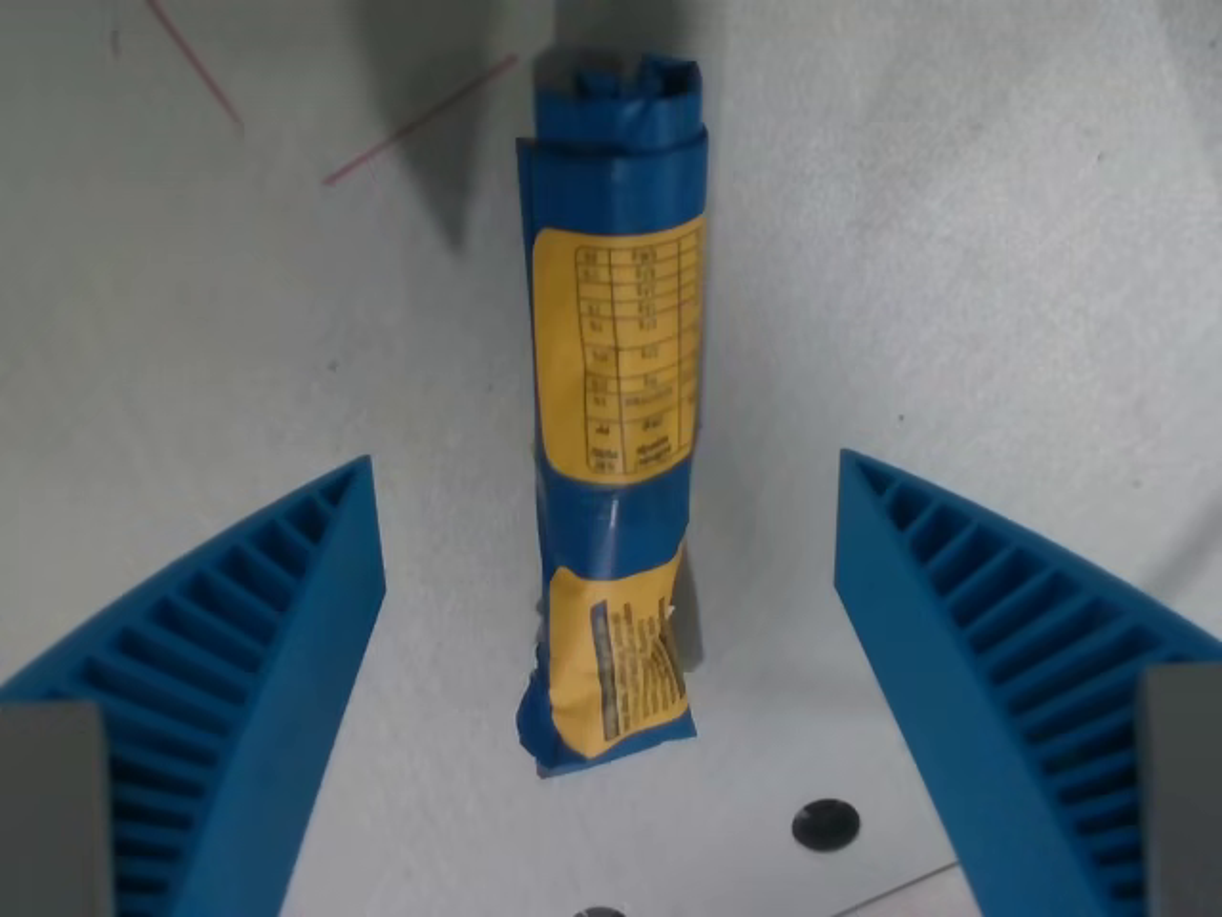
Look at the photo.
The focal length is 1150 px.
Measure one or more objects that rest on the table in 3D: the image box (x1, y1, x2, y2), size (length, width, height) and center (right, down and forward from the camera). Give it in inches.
- blue and yellow packet: [517, 57, 708, 774], [5.8, 1.5, 1.4], [-0.1, -0.1, 9.4] in

